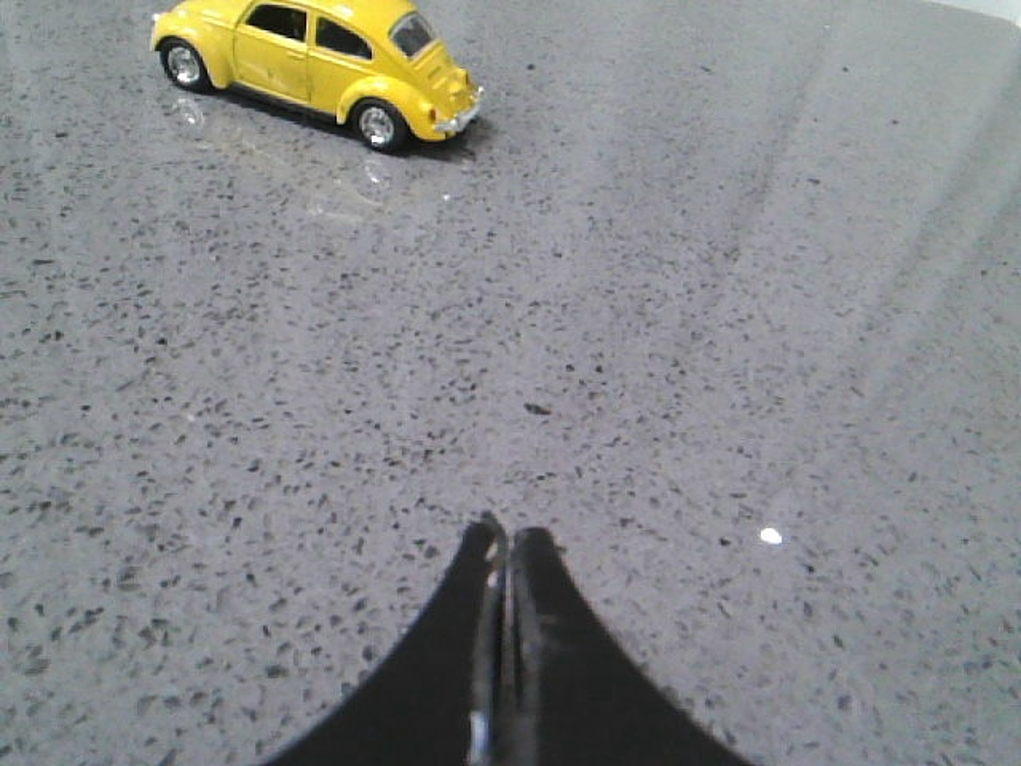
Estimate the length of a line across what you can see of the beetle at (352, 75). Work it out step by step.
Actual span ≈ 10.3 cm
Edges: (166, 75), (471, 75)
Span in pixels = 471 - 166 = 305 px
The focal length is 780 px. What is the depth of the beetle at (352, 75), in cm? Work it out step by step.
Distance from the camera = focal length · actual span / span in pixels = 780 · 10.3 / 305 = 26.3 cm
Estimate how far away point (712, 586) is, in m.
0.153
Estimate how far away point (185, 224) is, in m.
0.211
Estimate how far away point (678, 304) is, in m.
0.223
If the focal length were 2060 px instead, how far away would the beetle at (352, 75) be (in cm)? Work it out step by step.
Distance from the camera = focal length · actual span / span in pixels = 2060 · 10.3 / 305 = 69.6 cm
